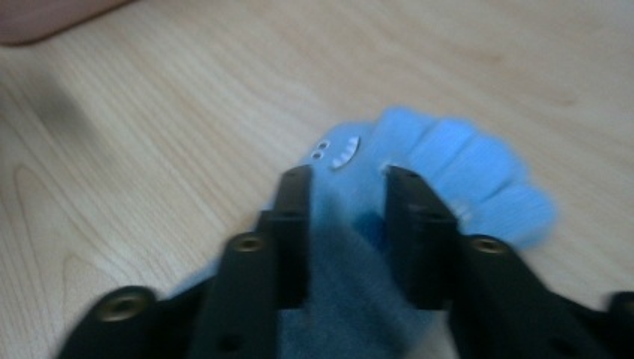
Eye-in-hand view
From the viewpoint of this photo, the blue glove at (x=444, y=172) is 10.8 centimetres away.
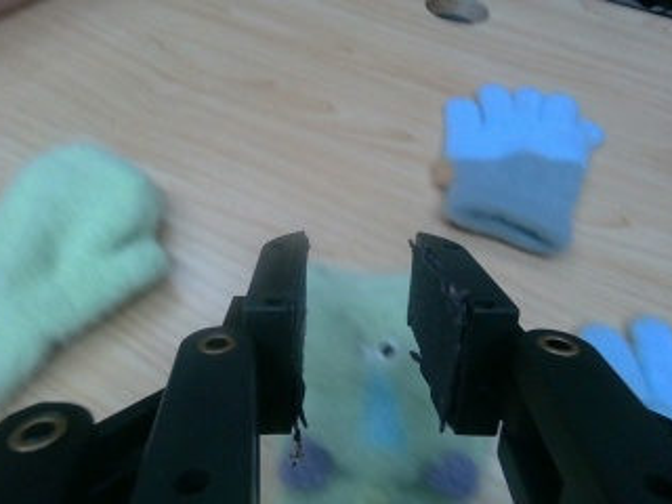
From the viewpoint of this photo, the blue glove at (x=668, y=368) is 18.0 centimetres away.
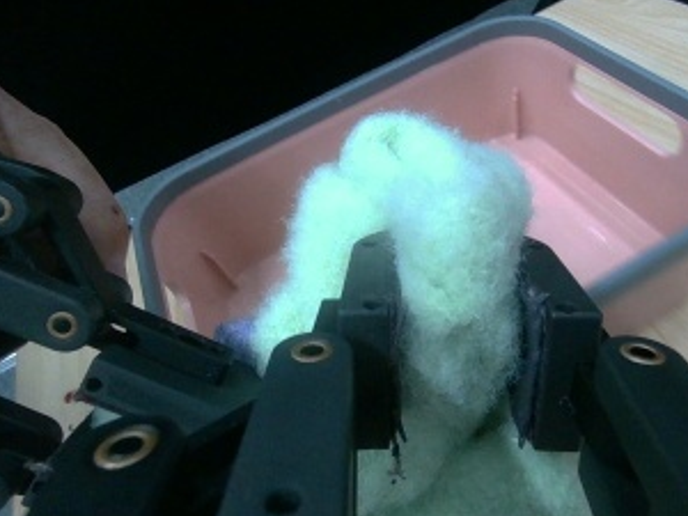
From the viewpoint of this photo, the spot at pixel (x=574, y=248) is 28.2 centimetres away.
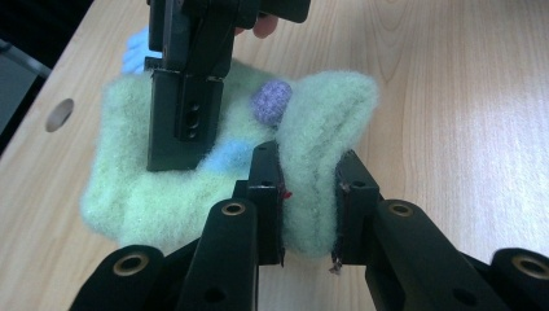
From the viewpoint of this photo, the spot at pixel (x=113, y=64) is 35.4 centimetres away.
